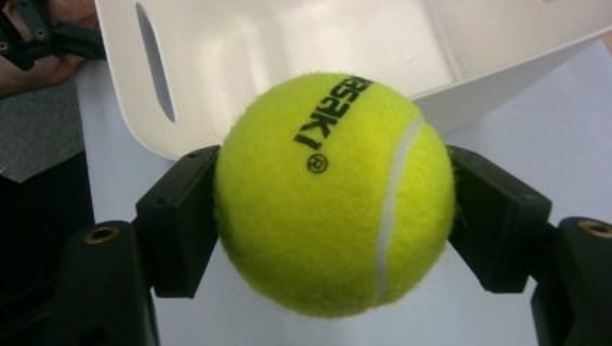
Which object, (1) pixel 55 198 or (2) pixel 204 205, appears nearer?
(2) pixel 204 205

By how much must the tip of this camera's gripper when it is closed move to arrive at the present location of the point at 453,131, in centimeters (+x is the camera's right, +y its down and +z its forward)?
(12.5, -4.3, 17.0)

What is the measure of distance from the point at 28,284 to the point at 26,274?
13 mm

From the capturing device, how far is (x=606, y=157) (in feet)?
0.886

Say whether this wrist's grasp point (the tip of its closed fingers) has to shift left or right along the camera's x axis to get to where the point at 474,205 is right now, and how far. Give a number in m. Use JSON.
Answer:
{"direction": "right", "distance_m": 0.036}

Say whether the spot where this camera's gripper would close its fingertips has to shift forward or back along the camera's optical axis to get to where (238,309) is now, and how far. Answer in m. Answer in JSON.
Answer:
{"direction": "forward", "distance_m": 0.149}

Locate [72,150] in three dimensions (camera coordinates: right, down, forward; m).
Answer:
(-0.790, -0.075, 1.058)

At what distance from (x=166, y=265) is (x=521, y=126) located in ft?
1.028

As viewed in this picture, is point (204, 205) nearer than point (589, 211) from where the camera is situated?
Yes

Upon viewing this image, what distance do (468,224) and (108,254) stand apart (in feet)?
0.289

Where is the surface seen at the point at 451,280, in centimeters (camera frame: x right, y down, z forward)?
(12.0, 8.9, 25.7)

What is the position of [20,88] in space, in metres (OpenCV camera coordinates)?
(-0.268, -0.079, 0.294)

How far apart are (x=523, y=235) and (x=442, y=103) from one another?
106 millimetres

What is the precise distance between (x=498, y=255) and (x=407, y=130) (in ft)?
0.121

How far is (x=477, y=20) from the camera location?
0.268 meters

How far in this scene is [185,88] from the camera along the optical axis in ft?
0.897

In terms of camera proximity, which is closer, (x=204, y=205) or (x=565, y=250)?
(x=565, y=250)

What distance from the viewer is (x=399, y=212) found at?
0.070 metres

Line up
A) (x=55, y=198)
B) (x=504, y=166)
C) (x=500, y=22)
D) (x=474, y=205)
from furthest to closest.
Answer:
1. (x=55, y=198)
2. (x=504, y=166)
3. (x=500, y=22)
4. (x=474, y=205)

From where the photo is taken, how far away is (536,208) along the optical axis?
2.70 inches

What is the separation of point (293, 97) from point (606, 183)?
32.0cm

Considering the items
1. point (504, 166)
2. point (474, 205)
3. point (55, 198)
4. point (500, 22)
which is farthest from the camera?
point (55, 198)

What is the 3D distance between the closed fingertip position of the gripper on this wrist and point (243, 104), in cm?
20.8

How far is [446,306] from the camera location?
0.830ft

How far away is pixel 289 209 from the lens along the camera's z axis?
7.1cm

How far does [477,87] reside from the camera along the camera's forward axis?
5.99 inches

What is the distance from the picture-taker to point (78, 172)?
0.417 m
